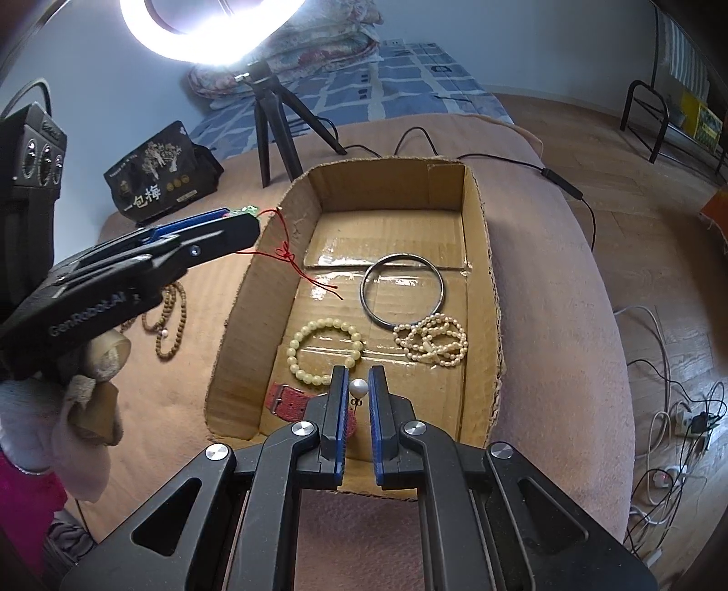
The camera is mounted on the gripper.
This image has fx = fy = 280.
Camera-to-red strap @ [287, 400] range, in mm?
about 151 mm

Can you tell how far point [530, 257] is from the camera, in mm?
about 233 mm

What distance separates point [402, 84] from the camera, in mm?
about 545 mm

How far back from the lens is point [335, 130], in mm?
about 424 mm

